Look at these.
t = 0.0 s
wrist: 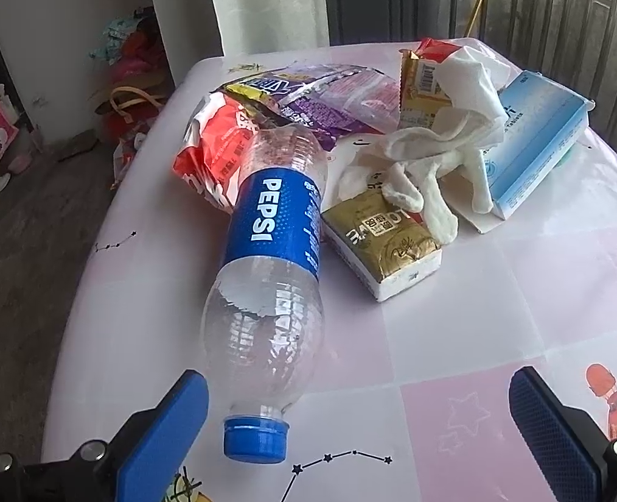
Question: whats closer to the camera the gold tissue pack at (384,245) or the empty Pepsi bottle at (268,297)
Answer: the empty Pepsi bottle

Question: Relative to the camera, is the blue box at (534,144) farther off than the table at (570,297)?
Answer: yes

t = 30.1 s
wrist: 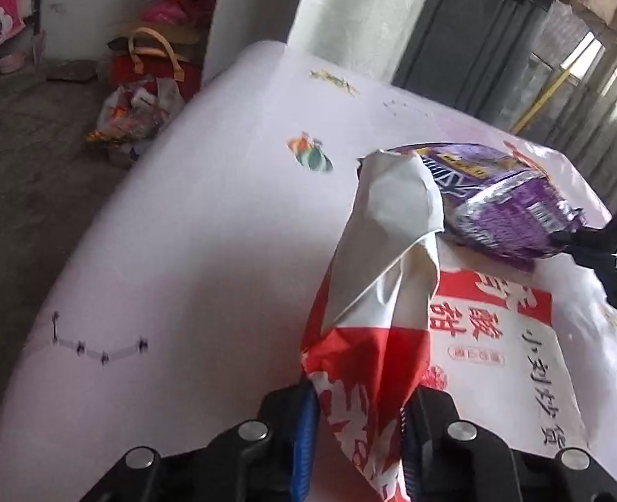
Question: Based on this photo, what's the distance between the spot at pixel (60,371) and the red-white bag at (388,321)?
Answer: 13.1 cm

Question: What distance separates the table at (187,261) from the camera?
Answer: 18.0 cm

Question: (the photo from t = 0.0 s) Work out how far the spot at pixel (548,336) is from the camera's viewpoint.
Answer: 19.5 cm

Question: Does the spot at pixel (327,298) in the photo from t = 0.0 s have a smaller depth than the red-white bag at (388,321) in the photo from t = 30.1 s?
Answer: no

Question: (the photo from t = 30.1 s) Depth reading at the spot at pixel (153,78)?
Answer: 94.9 cm

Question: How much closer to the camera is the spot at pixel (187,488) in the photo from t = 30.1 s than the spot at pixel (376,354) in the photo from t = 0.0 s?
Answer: 14.3 cm

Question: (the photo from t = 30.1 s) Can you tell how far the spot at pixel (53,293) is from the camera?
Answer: 15.3 cm

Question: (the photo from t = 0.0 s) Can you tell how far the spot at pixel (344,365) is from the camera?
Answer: 20.9 cm

